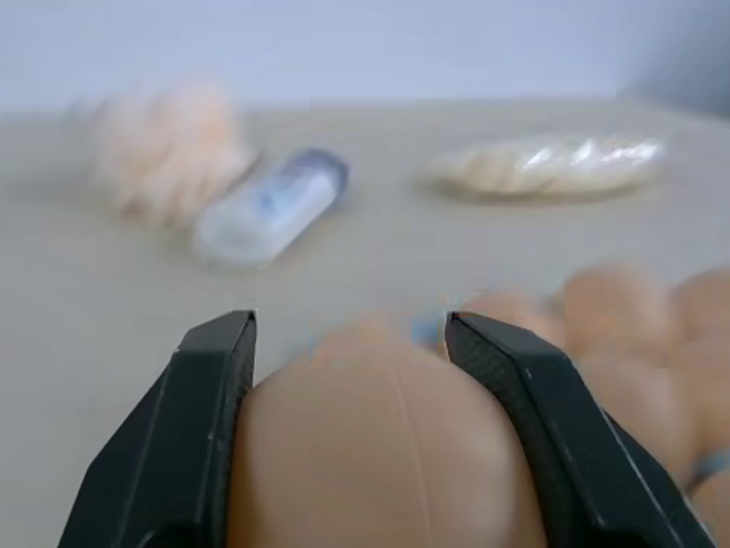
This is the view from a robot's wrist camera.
<question>Length of the straight line joining the surface at column 255, row 478 and the surface at column 242, row 213 (centimeters)? Round it.</question>
<answer>Estimated: 27 cm.</answer>
<question>What depth would a depth sensor at the camera report for the surface at column 242, row 213 (centimeters)? Round it.</question>
<answer>Around 32 cm.</answer>
<question>How far is the surface at column 561, row 470 located from the surface at column 497, row 343 (centimeters)? Round it.</question>
<answer>Around 2 cm.</answer>
<question>I need to know: is the surface at column 255, row 478 over 10 cm from the camera? Return a boolean.</question>
<answer>False</answer>
<question>Estimate, in the real 3D scene, the distance from the surface at column 436, row 532 to the surface at column 236, row 543. Measure in centimeters. Round it.</question>
<answer>Roughly 2 cm.</answer>
<question>What's the depth to the surface at column 477, row 327 (centimeters)? Round it.</question>
<answer>Maybe 9 cm.</answer>
<question>Find the distance between the surface at column 497, row 343 and the camera. Measure in centimeters. Round it.</question>
<answer>Depth: 8 cm.</answer>
